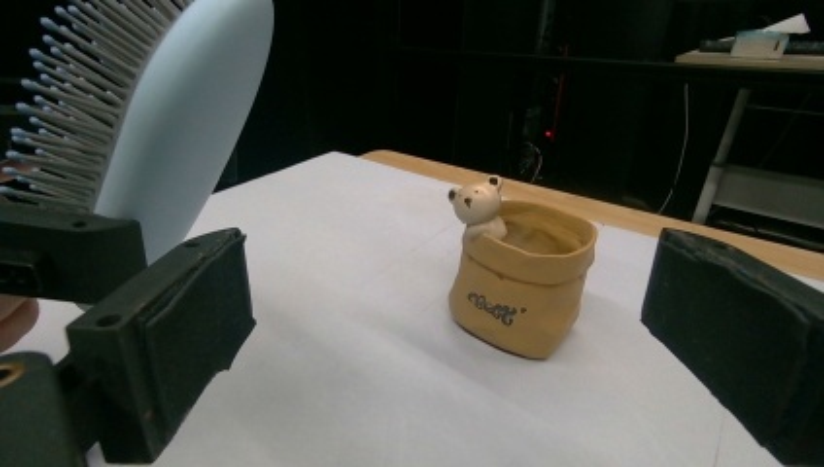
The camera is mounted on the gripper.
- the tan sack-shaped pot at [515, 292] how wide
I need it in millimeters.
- ~75 mm
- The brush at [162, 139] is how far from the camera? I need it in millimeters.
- ~105 mm
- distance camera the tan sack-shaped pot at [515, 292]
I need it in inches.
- ~9.5 in
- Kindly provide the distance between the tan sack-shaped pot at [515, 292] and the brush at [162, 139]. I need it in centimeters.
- ~19.2 cm
